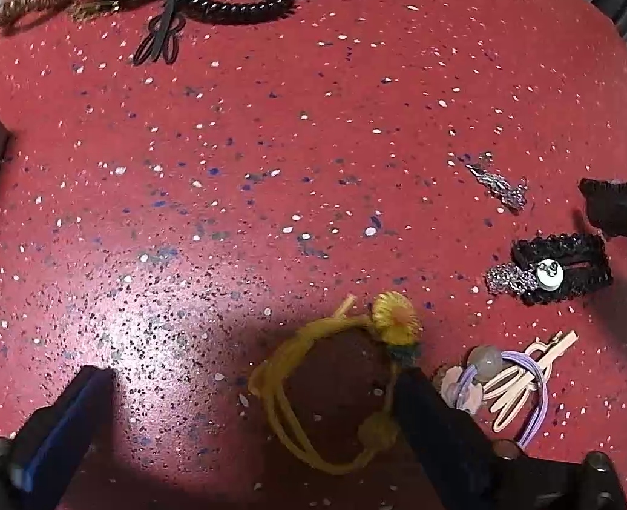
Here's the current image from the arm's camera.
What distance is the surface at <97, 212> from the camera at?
12 cm.
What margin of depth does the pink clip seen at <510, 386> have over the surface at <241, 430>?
2 cm.
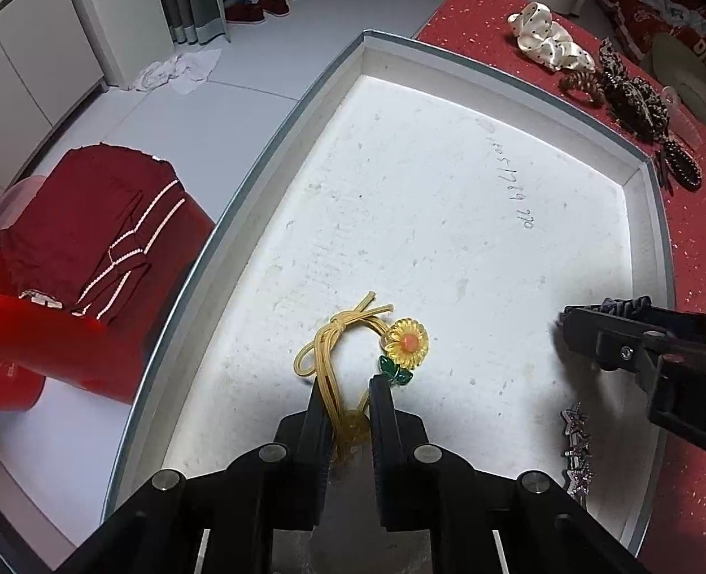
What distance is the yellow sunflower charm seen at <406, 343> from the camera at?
13 cm.
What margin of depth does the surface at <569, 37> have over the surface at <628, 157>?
6 cm.
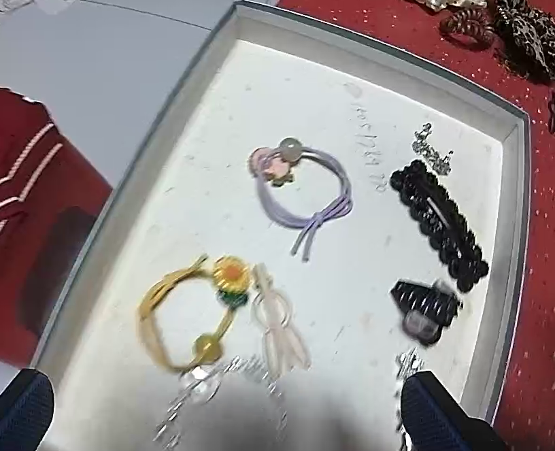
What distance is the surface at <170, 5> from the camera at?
105 cm.
